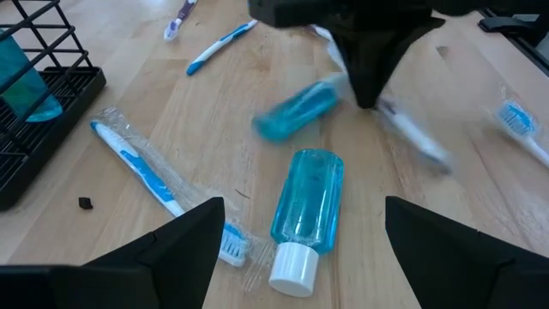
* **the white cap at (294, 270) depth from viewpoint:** 14 centimetres.
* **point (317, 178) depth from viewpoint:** 17 centimetres.
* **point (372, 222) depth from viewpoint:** 17 centimetres.
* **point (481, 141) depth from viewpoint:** 22 centimetres.
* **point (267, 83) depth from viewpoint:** 27 centimetres.
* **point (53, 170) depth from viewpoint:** 20 centimetres.
